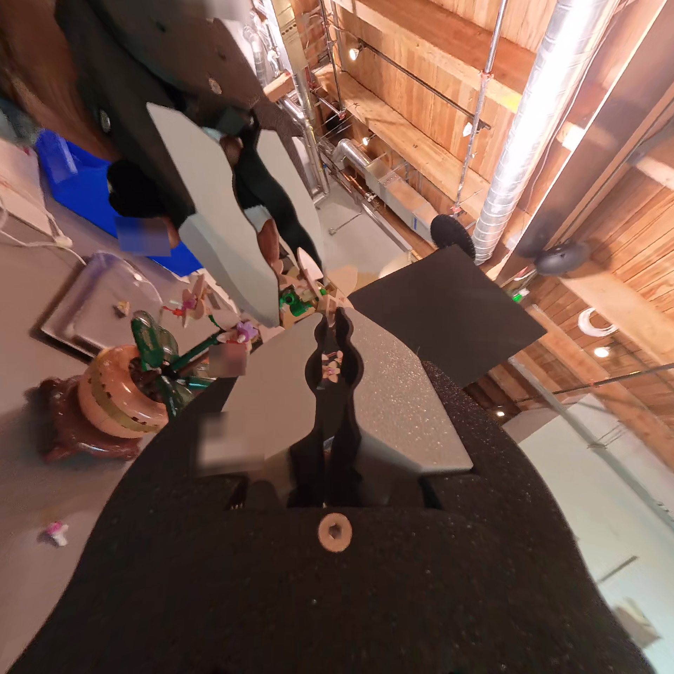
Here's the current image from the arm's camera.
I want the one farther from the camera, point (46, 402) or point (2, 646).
point (46, 402)
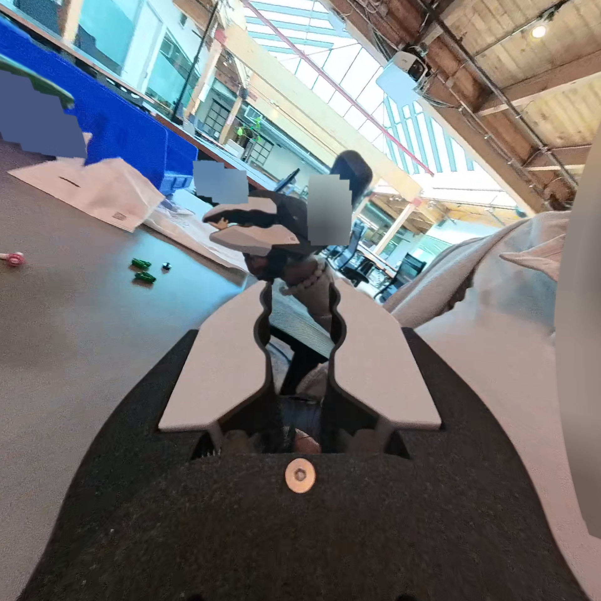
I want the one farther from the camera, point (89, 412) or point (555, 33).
point (555, 33)
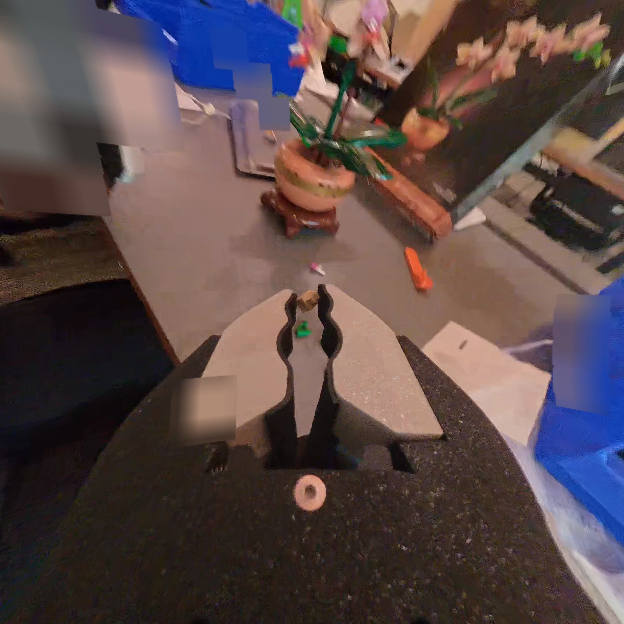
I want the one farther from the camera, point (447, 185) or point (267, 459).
point (447, 185)
